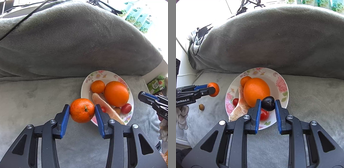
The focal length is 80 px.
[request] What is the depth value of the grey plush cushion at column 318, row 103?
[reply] ~15.9 cm.
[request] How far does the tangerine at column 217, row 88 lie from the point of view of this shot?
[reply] ~19.5 cm.
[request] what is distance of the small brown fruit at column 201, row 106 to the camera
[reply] ~26.1 cm.
